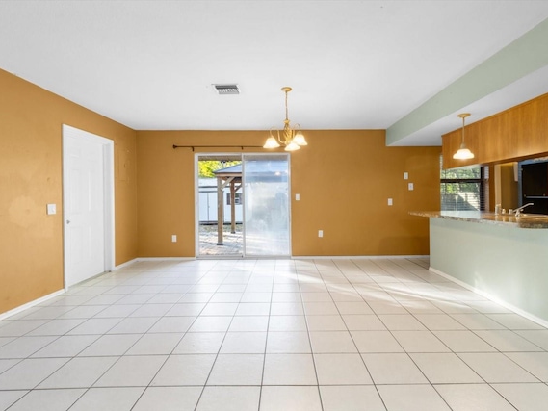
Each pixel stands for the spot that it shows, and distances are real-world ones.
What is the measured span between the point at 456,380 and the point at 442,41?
8.63 feet

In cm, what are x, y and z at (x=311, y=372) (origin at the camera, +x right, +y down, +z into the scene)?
(26, 115, 206)

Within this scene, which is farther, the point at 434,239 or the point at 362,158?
the point at 362,158

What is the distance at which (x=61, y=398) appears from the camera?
189 centimetres

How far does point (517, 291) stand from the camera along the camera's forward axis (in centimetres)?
296

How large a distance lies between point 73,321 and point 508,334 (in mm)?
4059

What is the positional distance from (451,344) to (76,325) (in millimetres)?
3381

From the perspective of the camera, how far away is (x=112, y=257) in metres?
5.12

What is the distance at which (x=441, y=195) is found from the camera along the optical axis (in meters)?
5.81

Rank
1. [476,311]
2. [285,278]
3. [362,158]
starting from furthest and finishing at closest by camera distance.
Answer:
[362,158], [285,278], [476,311]

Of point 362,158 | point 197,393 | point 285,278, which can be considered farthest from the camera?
point 362,158

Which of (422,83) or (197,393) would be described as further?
(422,83)

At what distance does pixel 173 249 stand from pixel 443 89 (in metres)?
5.15

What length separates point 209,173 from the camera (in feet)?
44.0

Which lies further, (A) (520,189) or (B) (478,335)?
(A) (520,189)

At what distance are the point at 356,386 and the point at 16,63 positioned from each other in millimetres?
4099

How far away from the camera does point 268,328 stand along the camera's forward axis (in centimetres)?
275

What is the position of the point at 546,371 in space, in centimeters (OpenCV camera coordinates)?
(187, 114, 197)

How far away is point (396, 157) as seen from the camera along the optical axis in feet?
18.7

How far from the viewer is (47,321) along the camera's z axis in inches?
121

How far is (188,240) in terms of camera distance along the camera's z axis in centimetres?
586

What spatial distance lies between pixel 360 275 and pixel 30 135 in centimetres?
457

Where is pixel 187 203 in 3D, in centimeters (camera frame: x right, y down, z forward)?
(-165, -4, 582)
